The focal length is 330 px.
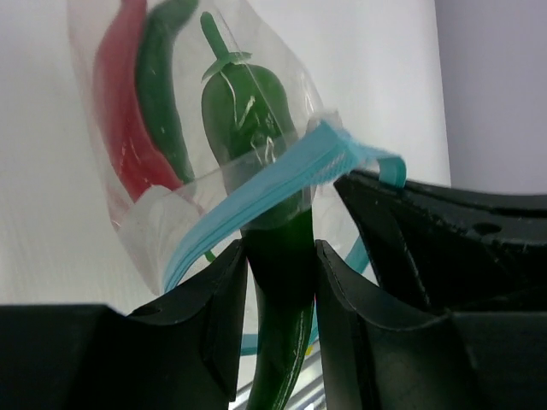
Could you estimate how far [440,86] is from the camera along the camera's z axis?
1.906ft

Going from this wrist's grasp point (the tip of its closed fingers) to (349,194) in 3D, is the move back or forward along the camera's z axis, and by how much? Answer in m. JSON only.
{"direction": "forward", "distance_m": 0.026}

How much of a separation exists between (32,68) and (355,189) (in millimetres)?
215

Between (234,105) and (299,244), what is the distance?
0.057m

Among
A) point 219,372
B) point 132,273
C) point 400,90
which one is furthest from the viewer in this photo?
point 400,90

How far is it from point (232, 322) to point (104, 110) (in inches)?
7.26

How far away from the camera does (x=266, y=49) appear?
1.083ft

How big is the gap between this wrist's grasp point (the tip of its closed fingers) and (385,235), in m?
0.052

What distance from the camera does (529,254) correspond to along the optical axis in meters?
0.108

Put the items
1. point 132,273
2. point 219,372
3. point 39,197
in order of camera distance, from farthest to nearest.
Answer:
point 132,273 → point 39,197 → point 219,372

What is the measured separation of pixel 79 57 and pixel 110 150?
0.069 meters

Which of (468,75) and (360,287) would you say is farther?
(468,75)

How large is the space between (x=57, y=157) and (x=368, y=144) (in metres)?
0.352

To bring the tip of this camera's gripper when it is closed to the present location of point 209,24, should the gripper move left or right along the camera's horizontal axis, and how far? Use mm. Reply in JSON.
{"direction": "left", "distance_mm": 30}

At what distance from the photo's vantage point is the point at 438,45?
0.574m

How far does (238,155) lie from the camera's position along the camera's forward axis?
0.401ft

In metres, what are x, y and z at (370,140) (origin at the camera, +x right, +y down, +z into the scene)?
(0.124, -0.087, 0.446)

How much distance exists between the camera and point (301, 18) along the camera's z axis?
36.0 centimetres

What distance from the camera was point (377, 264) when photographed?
167mm

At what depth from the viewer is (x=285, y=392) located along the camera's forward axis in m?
0.139

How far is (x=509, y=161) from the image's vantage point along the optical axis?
572 mm

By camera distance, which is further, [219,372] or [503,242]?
[503,242]

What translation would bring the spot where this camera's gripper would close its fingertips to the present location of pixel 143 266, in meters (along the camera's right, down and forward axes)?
(-0.102, 0.027, 0.101)

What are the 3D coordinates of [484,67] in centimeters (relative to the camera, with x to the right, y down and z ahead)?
(35.4, -23.8, 56.7)

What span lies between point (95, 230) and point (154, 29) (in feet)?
0.491

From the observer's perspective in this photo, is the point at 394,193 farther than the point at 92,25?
No

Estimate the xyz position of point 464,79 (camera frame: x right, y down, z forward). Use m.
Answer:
(0.334, -0.227, 0.591)
